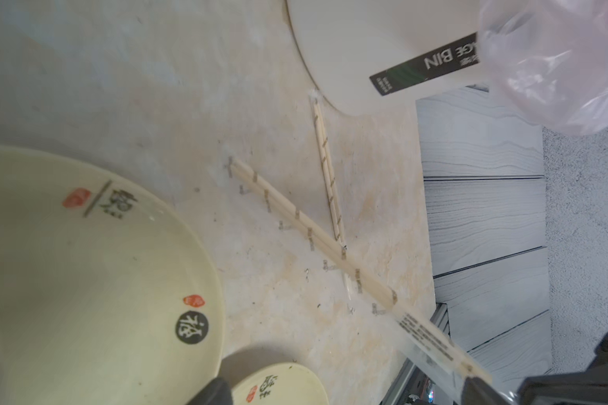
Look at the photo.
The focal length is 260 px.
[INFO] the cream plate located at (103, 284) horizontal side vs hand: Left
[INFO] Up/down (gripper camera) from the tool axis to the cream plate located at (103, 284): Up
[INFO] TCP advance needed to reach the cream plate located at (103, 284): 3.7 centimetres
